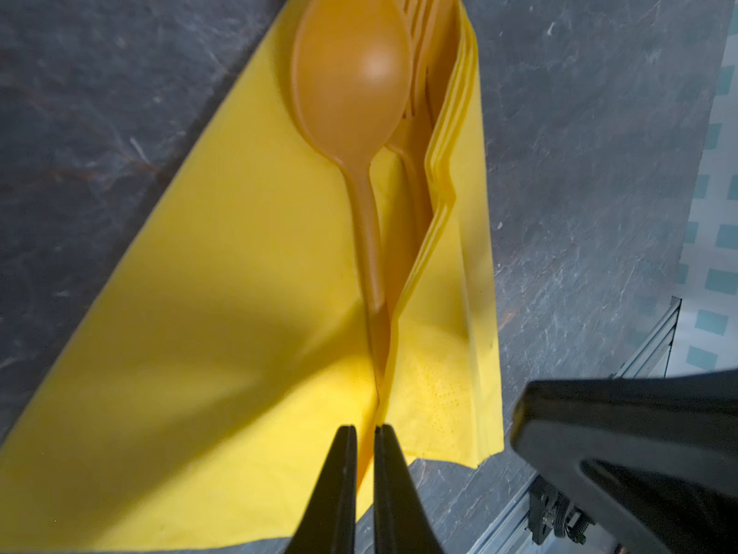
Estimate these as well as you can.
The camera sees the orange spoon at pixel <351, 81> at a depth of 9cm.
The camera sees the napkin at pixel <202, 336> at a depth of 9cm.
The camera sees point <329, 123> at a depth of 9cm.
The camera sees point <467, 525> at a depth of 22cm.
